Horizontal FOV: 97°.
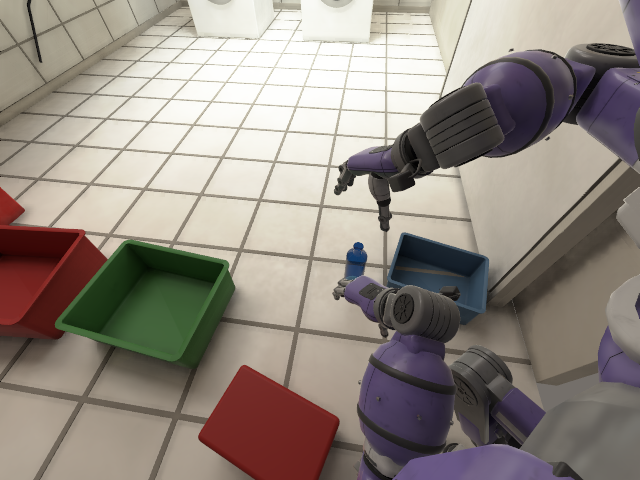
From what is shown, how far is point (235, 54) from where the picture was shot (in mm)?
2489

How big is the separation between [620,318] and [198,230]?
131.8 centimetres

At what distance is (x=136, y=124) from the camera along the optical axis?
1808 mm

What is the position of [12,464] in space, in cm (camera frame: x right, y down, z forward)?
(-83.1, 60.6, 76.6)

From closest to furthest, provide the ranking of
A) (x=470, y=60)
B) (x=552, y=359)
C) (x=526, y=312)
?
1. (x=552, y=359)
2. (x=526, y=312)
3. (x=470, y=60)

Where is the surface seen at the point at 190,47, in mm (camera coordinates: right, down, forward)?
(-1188, -1766, 2603)

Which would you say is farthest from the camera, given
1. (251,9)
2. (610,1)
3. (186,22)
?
(186,22)

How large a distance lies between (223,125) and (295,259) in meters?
1.137

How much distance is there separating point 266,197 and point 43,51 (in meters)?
2.138

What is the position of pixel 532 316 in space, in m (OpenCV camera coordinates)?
(0.689, 0.248, 0.920)

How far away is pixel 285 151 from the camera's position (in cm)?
161.3

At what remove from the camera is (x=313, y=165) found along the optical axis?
5.007 ft

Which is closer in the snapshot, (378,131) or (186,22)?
(378,131)

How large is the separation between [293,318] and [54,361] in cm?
78.8

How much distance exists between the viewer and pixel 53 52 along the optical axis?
208.0 cm

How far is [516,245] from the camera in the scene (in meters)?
0.896

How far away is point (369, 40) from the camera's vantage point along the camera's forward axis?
8.708ft

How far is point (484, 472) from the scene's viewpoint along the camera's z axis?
74 millimetres

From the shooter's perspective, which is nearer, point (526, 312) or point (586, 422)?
point (586, 422)

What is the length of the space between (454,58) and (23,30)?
110.75 inches

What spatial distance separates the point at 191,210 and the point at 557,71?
1.340 meters

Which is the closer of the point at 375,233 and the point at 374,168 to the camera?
the point at 374,168

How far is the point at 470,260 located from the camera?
1.032m
